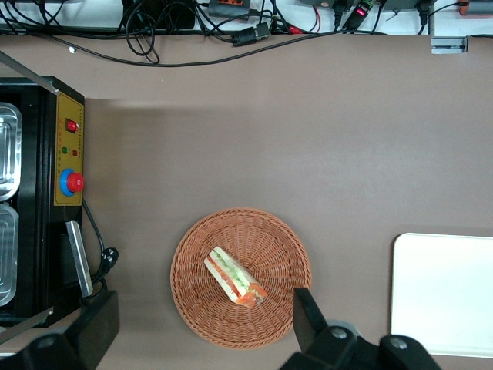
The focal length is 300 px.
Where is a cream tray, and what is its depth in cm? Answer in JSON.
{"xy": [442, 293], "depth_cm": 66.8}
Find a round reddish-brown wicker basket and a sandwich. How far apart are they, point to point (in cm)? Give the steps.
Round reddish-brown wicker basket: at (277, 247), depth ≈ 66.4 cm
Sandwich: at (235, 277), depth ≈ 57.2 cm
Gap in the image plane ≈ 9.8 cm
Depth gap = 66.4 - 57.2 = 9.2 cm
Straight-line distance = √(gap in the image plane² + depth gap²) = √(9.8² + 9.2²) = 13.4 cm
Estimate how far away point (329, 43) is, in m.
0.70
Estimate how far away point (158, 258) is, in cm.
68.0
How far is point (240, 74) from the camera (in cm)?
70.1
